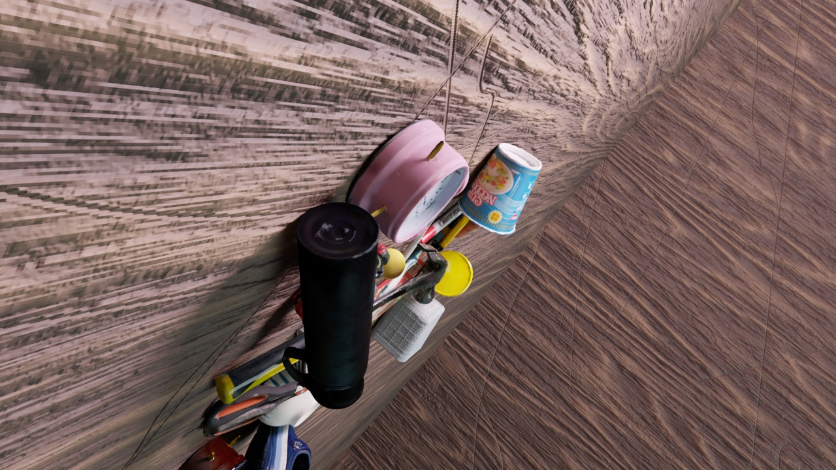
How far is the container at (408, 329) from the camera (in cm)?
115.0
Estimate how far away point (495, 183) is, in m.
0.837
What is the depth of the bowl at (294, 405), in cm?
84.9
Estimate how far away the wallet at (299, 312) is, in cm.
81.2
